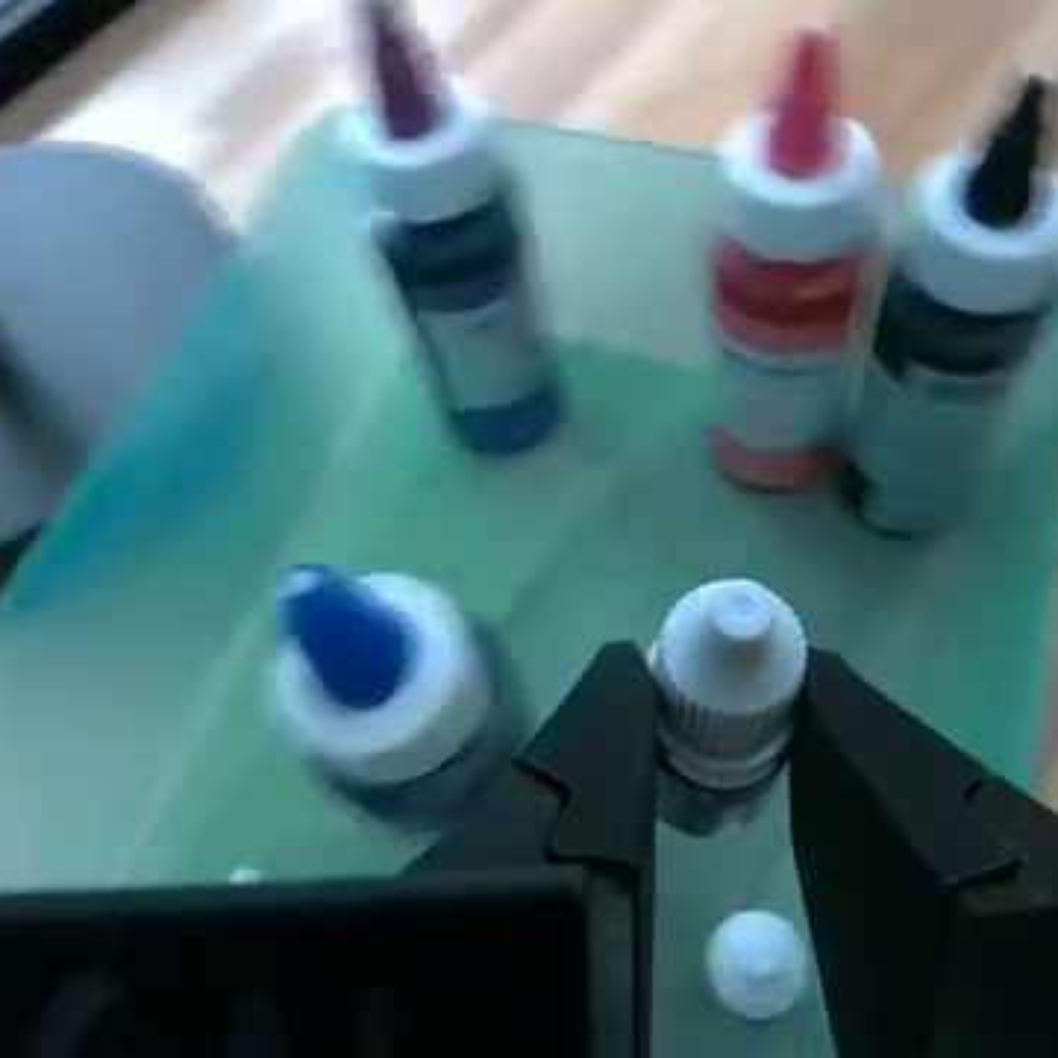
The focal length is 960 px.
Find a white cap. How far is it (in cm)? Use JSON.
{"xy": [733, 645], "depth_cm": 9.1}
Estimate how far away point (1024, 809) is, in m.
0.069
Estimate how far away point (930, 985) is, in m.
0.064
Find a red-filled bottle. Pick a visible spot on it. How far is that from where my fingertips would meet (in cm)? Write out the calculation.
Where the fingertips would meet: at (748, 705), depth: about 11.0 cm
Red-filled bottle: at (800, 221), depth: about 17.6 cm
Ahead = object depth - fingertip depth = 17.6 - 11.0 = 6.6 cm
Right of the fingertips: about 1.6 cm
Down from the fingertips: about -7.8 cm
Straight-line distance = sqrt(ahead^2 + right^2 + down^2) = sqrt(6.6^2 + 1.6^2 + (-7.8)^2) = 10.3 cm
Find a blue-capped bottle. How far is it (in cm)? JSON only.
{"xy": [389, 709], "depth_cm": 15.6}
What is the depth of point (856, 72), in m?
0.342
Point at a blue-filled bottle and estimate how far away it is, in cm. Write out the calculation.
Pixel: (421, 136)
Edge pixels: (377, 244), (515, 204)
Size in the image = sqrt((515 - 377)^2 + (244 - 204)^2) = 144 px
Physical size: about 3.0 cm
Depth = focal length * physical size / size in the image = 960 * 3.0 / 144 = 20.0 cm
